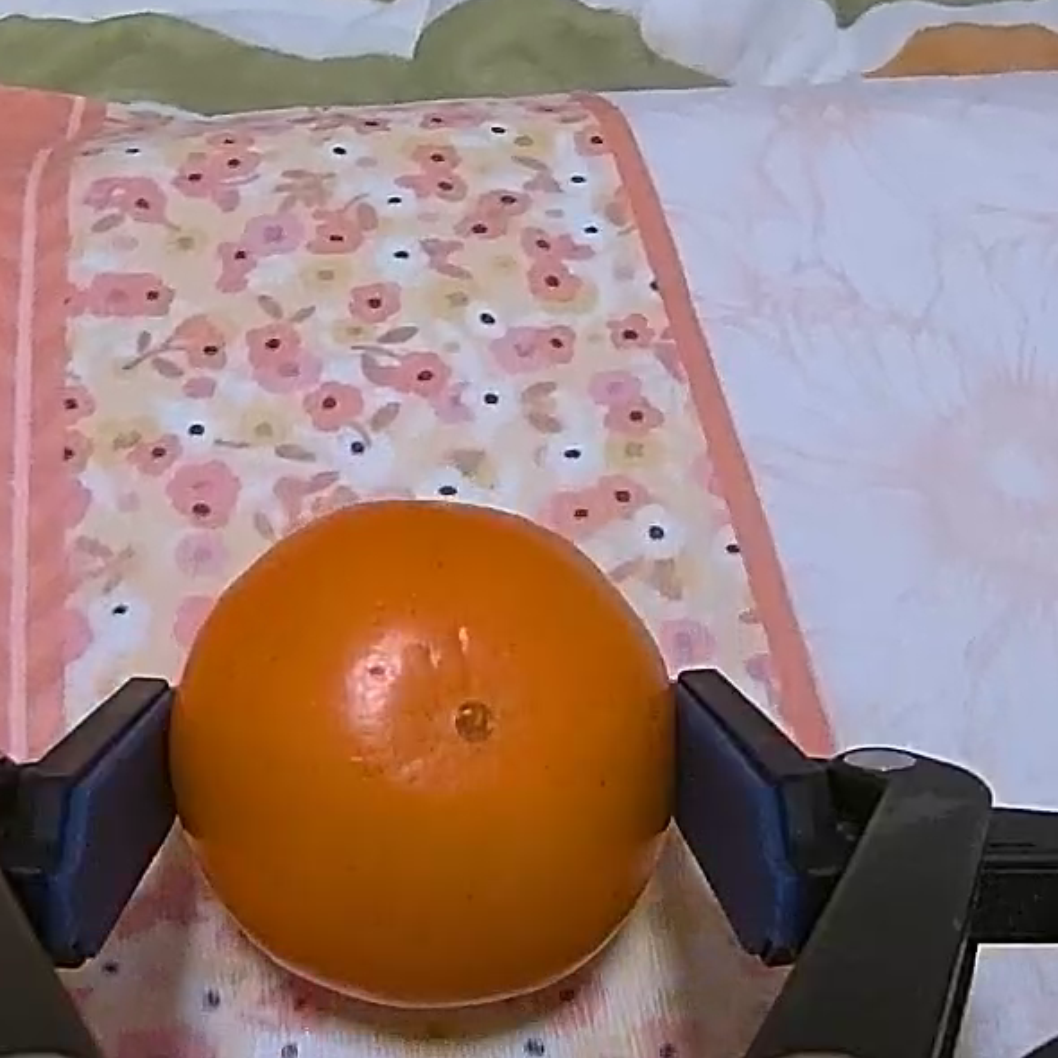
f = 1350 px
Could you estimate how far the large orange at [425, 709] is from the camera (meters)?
0.127
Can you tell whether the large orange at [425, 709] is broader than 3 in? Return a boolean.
False
